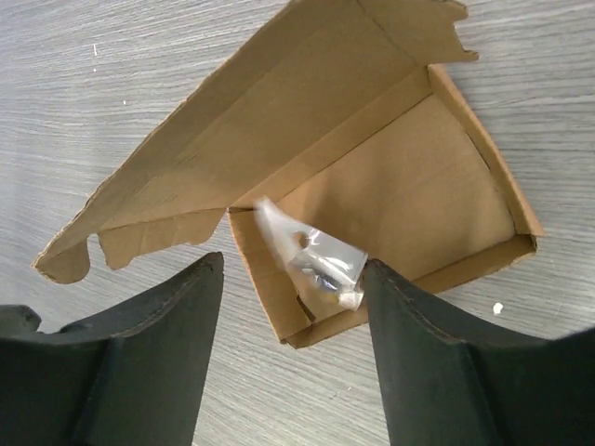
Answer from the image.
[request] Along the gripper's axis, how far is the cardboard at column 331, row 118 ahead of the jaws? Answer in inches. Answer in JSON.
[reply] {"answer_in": 1.9}
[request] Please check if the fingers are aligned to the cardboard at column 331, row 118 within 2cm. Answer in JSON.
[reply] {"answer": false}
